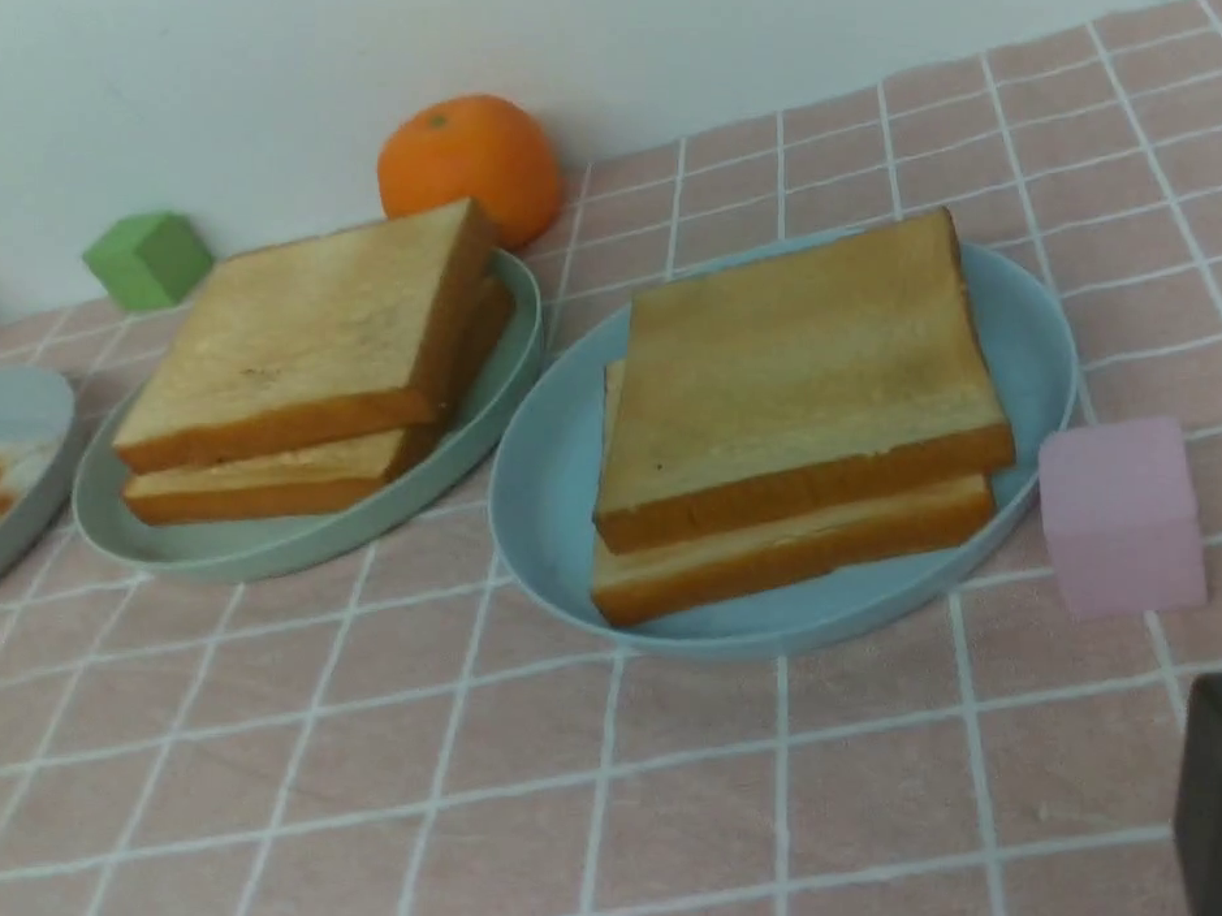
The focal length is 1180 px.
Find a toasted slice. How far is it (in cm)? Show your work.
Pixel: (665, 579)
Opposite edges: (592, 587), (991, 517)
Size in pixels = √((991 − 592)² + (587 − 517)²) = 405 px
Physical size ≈ 12.6 cm
Distance = focal length × physical size / size in pixels = 1180 × 12.6 / 405 = 36.7 cm
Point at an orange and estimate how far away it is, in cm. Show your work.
Pixel: (469, 150)
Opposite edges: (387, 142), (562, 188)
Size in pixels = √((562 − 387)² + (188 − 142)²) = 181 px
Physical size ≈ 8.6 cm
Distance = focal length × physical size / size in pixels = 1180 × 8.6 / 181 = 56.1 cm
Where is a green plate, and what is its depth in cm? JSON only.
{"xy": [255, 549], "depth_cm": 44.4}
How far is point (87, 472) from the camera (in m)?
0.514
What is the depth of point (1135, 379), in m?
0.405
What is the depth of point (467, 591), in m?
0.425
